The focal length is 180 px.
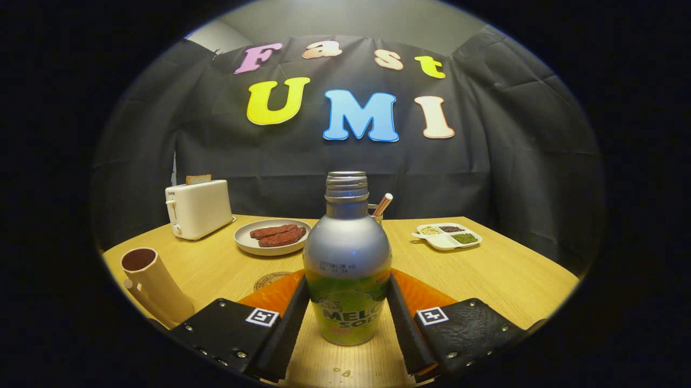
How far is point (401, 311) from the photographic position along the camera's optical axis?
0.262 feet

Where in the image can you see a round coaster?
[271,279]

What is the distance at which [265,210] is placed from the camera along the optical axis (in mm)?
670

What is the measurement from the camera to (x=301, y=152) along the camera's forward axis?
0.648 m

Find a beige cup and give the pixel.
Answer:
(154, 285)

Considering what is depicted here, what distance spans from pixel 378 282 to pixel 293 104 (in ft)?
2.559

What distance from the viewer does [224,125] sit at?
0.602 m

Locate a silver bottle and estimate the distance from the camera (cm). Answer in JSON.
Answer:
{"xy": [347, 258], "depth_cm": 9.4}

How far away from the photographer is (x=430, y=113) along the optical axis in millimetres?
640

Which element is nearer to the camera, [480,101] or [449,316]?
[449,316]

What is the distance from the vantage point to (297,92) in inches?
23.90

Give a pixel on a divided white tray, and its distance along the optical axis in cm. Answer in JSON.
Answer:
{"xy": [447, 236], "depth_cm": 39.7}

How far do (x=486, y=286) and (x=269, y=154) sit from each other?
2.637 ft

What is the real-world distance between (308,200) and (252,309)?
62.1 centimetres

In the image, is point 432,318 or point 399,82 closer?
point 432,318

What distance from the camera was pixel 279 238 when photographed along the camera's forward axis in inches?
14.02

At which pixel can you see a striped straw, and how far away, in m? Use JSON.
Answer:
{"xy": [383, 204], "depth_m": 0.299}

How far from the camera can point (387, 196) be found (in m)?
0.288

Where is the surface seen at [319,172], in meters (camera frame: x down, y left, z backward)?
(-0.127, 0.113, -0.663)

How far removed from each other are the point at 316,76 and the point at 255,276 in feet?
2.849

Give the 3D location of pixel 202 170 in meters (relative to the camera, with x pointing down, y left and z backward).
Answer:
(-0.169, 0.709, -0.622)

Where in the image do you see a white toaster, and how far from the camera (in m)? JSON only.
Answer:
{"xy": [198, 209], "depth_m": 0.334}
